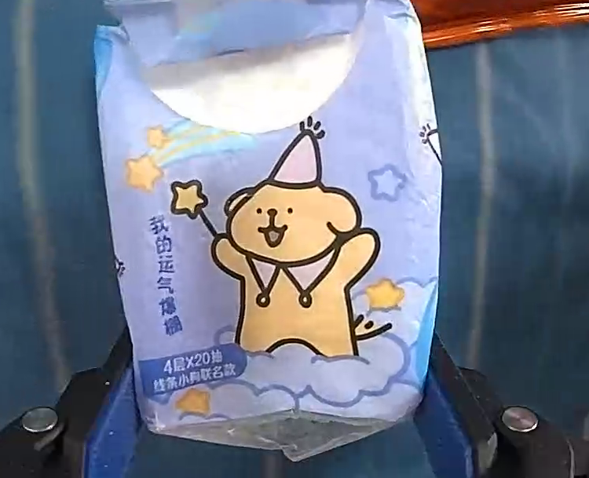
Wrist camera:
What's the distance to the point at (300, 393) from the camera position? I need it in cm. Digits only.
9.2
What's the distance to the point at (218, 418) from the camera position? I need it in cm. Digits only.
9.2
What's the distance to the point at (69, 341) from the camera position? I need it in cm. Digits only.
12.8
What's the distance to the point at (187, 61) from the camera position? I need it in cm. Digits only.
8.6
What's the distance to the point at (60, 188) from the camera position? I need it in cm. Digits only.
11.8
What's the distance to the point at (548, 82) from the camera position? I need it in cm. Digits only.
12.5
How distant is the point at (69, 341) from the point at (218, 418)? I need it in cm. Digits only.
6.2
